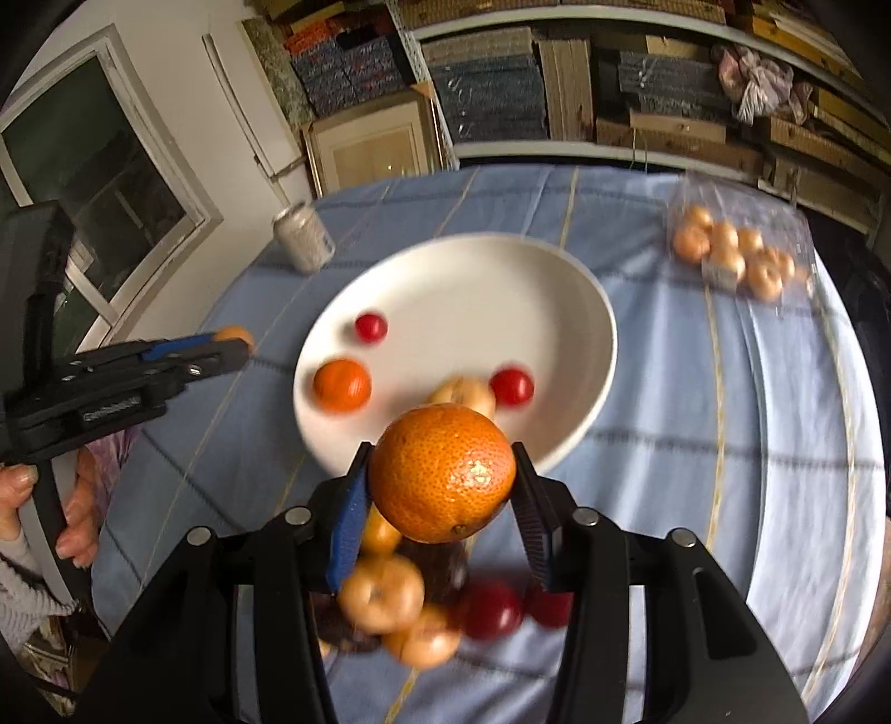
Tell me if the small red tomato at <512, 385> would slide into a 1 cm opening without touching the sides. Format: JSON
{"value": false}
Is the tan fruit at <382, 597> nearer the camera than the small red tomato at <512, 385>, or is it the reverse? Format: JSON
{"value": "tan fruit"}
What's the distance between the white plate at <465, 302> and the orange at <440, 468>, in centimeters? Format: JSON
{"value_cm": 23.5}
From the camera's point of view, which is nearer: the white plate or the orange at <440, 468>? Format: JSON
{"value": "orange"}
